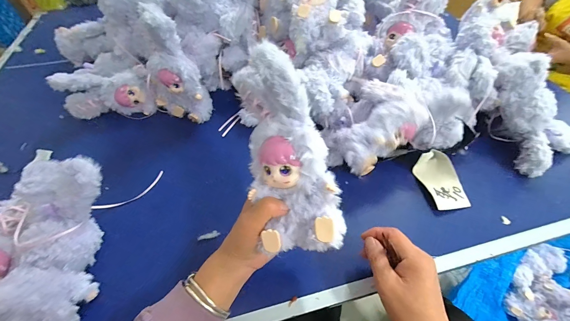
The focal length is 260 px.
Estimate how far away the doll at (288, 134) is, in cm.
29.7
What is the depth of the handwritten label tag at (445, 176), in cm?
44.7
